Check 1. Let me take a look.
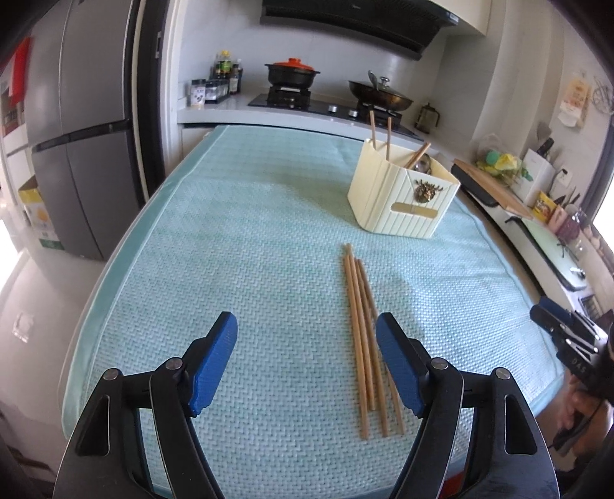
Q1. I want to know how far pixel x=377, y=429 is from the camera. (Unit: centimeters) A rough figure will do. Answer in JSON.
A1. {"value_cm": 17}

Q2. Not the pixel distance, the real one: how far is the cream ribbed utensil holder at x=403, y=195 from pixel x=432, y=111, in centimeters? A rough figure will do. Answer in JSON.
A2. {"value_cm": 117}

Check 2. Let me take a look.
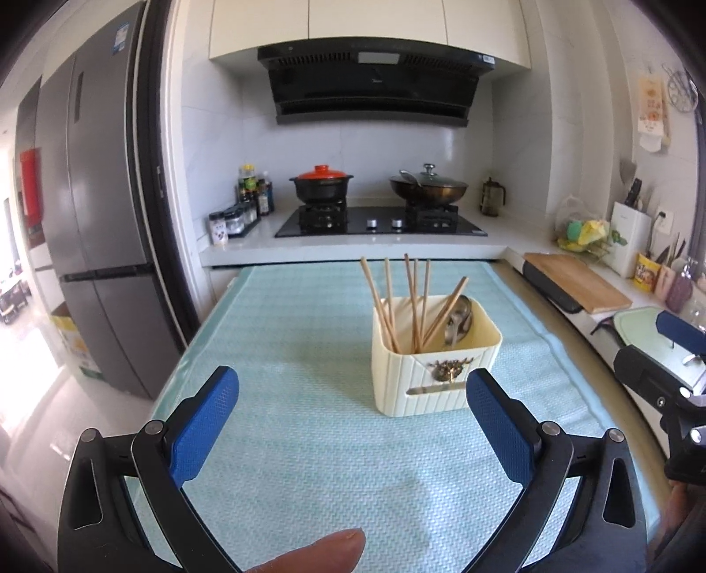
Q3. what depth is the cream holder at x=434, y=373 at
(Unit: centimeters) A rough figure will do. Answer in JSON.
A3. {"value_cm": 31}

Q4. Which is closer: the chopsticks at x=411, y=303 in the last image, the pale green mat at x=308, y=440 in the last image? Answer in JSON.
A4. {"value": "pale green mat"}

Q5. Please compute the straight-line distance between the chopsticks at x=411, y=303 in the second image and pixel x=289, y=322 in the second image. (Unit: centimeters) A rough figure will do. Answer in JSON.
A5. {"value_cm": 28}

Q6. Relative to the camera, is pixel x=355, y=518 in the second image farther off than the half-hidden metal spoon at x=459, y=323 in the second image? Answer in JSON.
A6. {"value": false}

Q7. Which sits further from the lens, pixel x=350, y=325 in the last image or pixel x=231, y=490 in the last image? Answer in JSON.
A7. {"value": "pixel x=350, y=325 in the last image"}

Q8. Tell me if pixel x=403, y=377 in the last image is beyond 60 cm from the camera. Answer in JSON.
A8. {"value": false}

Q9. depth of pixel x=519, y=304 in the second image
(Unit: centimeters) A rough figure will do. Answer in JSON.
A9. {"value_cm": 60}

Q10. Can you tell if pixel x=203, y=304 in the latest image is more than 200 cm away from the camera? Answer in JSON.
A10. {"value": false}

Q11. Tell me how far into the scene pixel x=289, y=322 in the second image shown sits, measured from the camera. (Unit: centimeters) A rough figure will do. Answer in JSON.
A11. {"value_cm": 57}

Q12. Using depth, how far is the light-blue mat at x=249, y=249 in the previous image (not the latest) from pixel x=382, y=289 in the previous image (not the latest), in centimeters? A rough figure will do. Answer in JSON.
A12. {"value_cm": 18}

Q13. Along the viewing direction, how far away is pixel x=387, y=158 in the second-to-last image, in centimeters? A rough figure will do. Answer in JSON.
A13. {"value_cm": 40}

